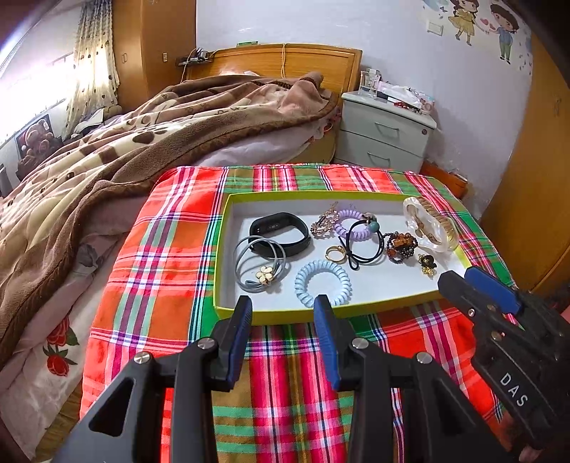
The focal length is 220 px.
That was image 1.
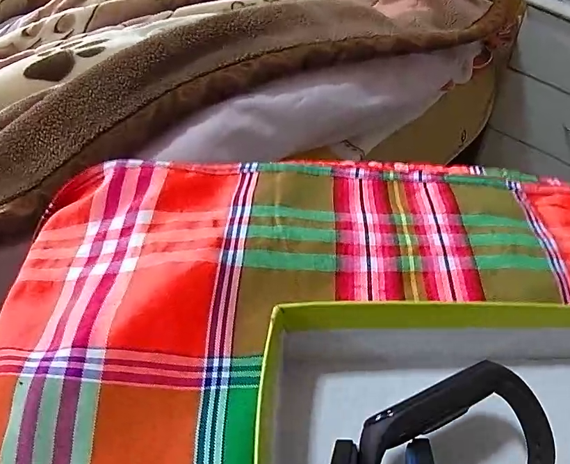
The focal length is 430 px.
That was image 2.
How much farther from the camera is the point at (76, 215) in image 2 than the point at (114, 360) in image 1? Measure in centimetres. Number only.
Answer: 9.1
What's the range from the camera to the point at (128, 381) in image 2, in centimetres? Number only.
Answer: 14.8
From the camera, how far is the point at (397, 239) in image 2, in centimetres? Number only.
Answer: 20.0
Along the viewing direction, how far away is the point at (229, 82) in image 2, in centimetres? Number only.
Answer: 37.4
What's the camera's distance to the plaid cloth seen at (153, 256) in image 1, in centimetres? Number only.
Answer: 21.7
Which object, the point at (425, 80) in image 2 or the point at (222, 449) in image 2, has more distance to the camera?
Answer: point at (425, 80) in image 2
